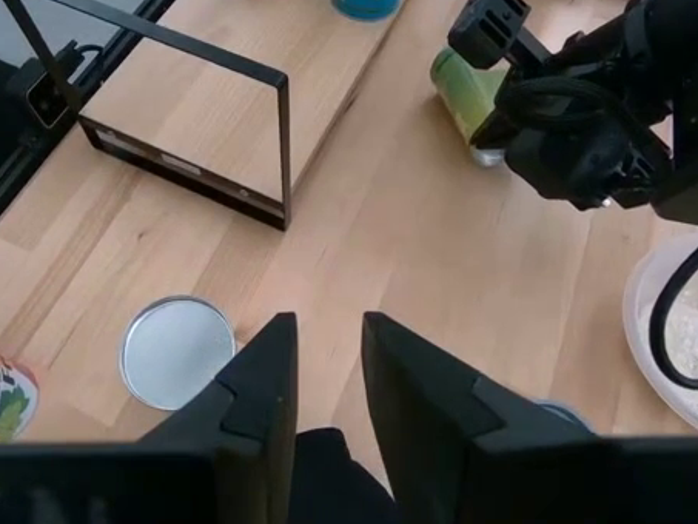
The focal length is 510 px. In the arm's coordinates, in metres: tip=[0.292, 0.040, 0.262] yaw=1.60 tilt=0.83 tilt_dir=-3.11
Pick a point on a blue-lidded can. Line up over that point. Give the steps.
Blue-lidded can: at (361, 5)
Where the gripper would land: (304, 454)
Offset right in the picture ≈ 0.054 m
Offset up in the picture ≈ 0.378 m
Picture right, in the arm's axes = (cos(yaw), sin(yaw)) = (cos(1.60), sin(1.60)) = (-0.029, 1.000)
Picture up, in the arm's axes = (-sin(yaw), cos(yaw)) = (-1.000, -0.029)
Move = offset right × picture right + offset up × picture up = 0.054 × (-0.029, 1.000) + 0.378 × (-1.000, -0.029) = (-0.380, 0.043) m
New position = tip + move = (0.292, 0.040) + (-0.380, 0.043) = (-0.088, 0.083) m
Distance to move = √((-0.380)² + 0.043²) = 0.382 m
Already lined up (within 0.02 m)? 0.382 ≥ 0.02, so no
